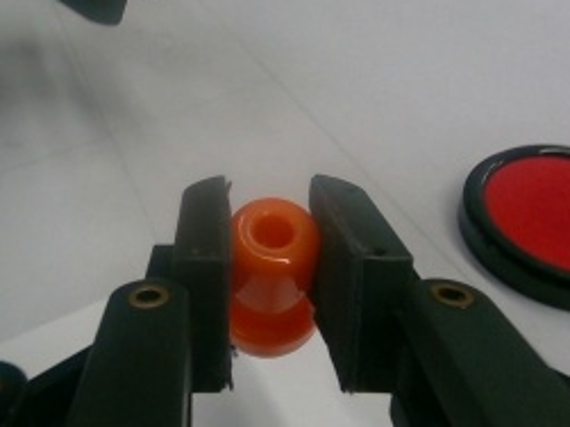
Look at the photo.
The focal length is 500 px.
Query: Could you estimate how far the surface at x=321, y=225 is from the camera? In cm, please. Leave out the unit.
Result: 8.5
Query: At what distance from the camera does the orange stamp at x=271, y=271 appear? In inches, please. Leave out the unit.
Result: 3.2
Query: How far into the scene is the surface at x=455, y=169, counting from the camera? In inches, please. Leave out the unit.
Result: 8.6
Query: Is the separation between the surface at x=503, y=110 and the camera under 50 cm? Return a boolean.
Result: true
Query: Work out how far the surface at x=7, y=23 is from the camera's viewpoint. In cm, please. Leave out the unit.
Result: 31.9
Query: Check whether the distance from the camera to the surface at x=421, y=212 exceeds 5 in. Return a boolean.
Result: true
